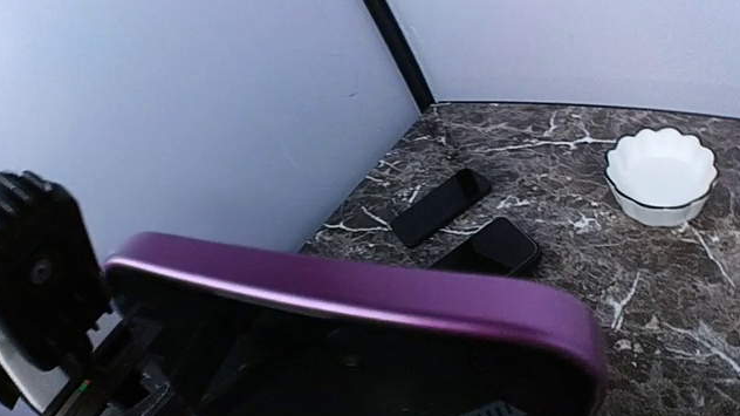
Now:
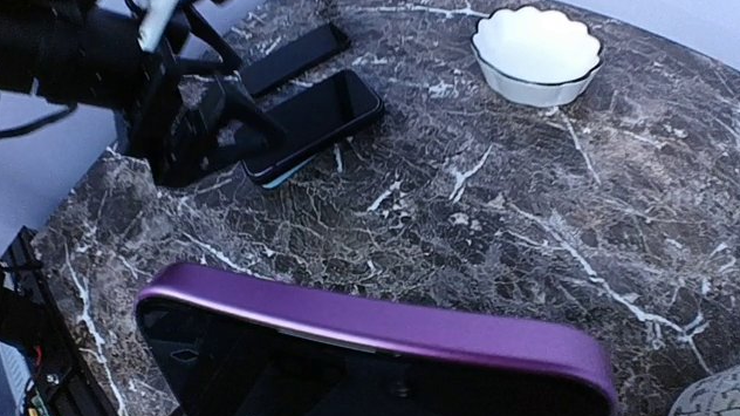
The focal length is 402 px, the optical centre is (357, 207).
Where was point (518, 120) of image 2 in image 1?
[656, 242]
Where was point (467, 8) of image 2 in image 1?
[587, 136]
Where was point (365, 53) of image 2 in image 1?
[507, 196]
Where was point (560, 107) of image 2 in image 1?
[689, 222]
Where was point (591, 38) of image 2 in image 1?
[704, 149]
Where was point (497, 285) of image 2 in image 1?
[662, 398]
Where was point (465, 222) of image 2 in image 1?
[628, 346]
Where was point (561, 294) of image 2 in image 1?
[717, 395]
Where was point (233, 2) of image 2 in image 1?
[362, 150]
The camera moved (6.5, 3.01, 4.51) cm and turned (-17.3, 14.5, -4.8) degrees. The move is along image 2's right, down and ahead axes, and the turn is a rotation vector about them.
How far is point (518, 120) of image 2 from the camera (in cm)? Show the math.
Match in image 1: (656, 242)
Lens distortion: too large to triangulate
Depth ≈ 36.5 cm
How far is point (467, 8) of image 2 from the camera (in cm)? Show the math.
Match in image 1: (587, 136)
Lens distortion: too large to triangulate
Depth ≈ 48.4 cm
